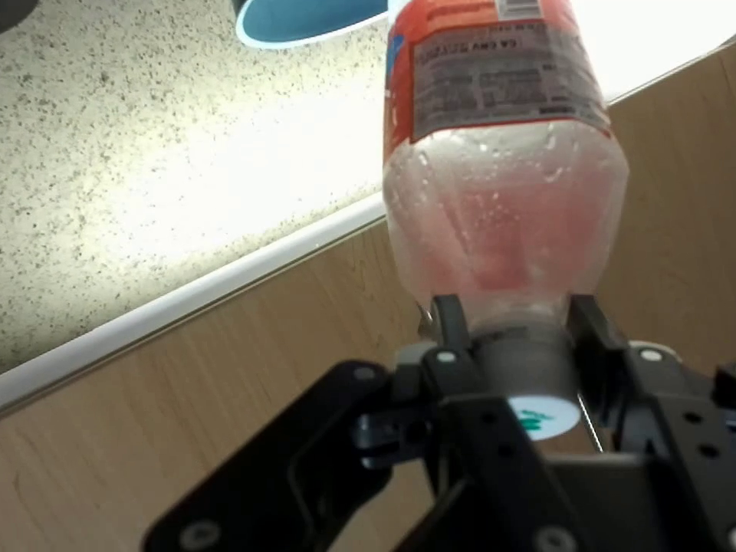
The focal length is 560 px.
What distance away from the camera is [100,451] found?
337 mm

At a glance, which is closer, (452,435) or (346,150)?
(452,435)

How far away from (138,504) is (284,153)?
17.61 inches

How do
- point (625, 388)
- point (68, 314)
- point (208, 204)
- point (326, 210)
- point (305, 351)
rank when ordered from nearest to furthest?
1. point (625, 388)
2. point (305, 351)
3. point (68, 314)
4. point (208, 204)
5. point (326, 210)

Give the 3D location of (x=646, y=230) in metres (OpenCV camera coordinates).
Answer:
(0.266, -0.044, 0.516)

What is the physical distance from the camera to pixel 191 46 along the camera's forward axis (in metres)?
0.649

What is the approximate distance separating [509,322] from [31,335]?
0.572m

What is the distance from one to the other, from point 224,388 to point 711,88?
55.5 cm

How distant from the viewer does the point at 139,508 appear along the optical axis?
343mm

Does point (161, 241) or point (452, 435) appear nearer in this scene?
point (452, 435)

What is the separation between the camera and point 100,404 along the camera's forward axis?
1.105ft

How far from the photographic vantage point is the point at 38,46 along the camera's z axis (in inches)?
23.37

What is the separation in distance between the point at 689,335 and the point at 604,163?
46.4 cm

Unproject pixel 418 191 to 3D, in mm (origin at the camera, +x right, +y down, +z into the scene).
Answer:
(16, -26, 169)

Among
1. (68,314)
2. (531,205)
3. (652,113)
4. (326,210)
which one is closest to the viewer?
(531,205)

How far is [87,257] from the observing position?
0.606 meters

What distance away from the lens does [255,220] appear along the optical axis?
0.674m

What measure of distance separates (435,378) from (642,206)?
0.475 m

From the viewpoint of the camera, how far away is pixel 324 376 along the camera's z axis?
0.119 m

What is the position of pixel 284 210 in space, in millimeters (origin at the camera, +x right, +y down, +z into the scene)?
(-100, -79, 688)

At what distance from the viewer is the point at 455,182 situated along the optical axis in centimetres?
16.5

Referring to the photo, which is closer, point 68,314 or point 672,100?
point 672,100
